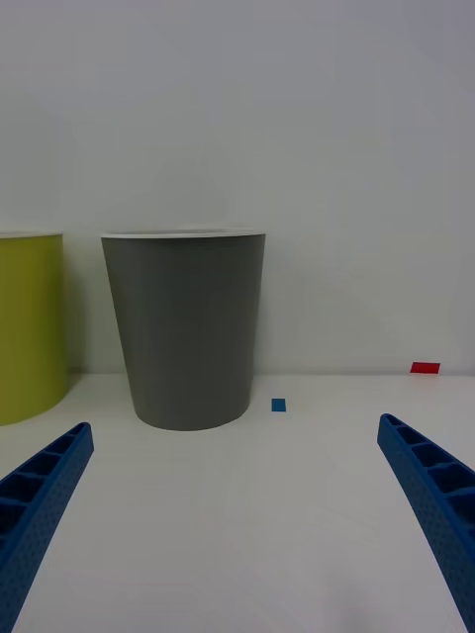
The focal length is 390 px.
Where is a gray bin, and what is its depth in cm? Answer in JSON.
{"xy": [186, 326], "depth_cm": 41.3}
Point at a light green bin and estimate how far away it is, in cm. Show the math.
Location: (28, 332)
Edges: (34, 234), (34, 415)
Span in the image = 415 - 234 = 181 px
Physical span ≈ 22.7 cm
Depth = focal length × physical span / span in the image = 390 × 22.7 / 181 = 48.9 cm
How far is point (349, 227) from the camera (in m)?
0.558
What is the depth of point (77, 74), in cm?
50.8
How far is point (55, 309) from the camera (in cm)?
49.5
